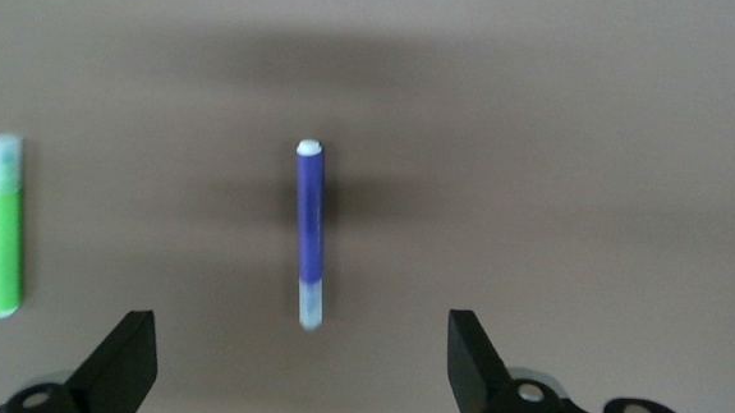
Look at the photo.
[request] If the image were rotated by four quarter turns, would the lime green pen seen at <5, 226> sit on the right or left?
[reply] Left.
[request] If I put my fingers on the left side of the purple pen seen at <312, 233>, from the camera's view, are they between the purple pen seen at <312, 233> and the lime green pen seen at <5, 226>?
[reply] Yes.
